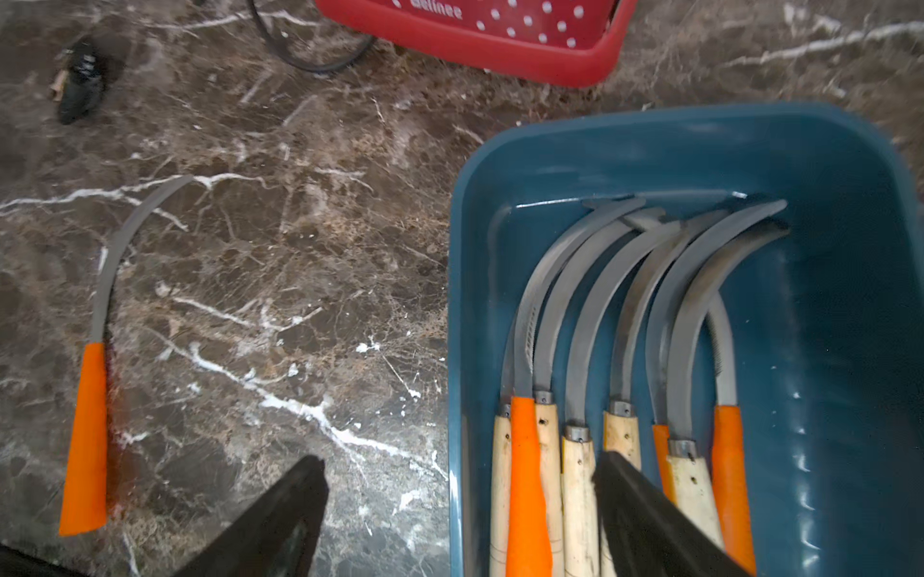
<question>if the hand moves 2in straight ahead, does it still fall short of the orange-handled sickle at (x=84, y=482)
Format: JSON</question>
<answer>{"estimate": true}</answer>
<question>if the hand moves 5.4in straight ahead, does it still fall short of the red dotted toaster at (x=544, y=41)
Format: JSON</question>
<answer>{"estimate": true}</answer>
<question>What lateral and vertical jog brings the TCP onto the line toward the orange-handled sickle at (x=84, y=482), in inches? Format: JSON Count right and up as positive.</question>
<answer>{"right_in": -12.2, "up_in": -6.5}</answer>
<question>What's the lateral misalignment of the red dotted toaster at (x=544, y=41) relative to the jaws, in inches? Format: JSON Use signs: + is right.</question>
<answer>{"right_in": 2.3}</answer>
